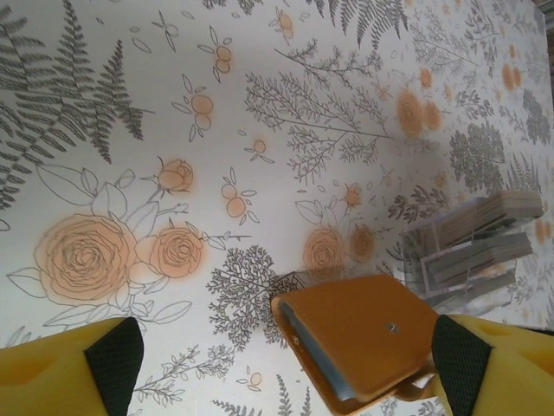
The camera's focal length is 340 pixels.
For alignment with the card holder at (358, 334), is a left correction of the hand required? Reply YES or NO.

NO.

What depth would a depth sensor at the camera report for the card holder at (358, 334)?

~188 mm.

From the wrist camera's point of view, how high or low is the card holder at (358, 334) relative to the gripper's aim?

Down: 73 mm.

